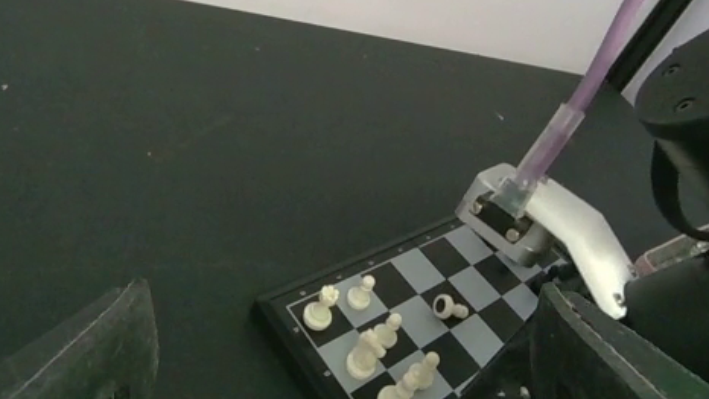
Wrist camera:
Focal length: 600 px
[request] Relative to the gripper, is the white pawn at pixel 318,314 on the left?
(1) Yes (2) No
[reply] 1
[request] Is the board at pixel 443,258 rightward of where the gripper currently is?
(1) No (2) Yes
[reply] 2
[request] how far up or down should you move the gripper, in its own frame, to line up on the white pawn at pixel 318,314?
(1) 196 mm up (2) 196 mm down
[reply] 2
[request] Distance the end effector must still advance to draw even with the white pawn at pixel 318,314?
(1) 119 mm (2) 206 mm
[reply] 2
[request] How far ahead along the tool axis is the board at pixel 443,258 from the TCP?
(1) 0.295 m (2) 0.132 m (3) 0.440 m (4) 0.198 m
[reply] 1
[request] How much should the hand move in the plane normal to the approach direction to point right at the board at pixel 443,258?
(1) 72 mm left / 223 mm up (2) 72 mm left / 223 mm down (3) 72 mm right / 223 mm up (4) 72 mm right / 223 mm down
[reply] 4
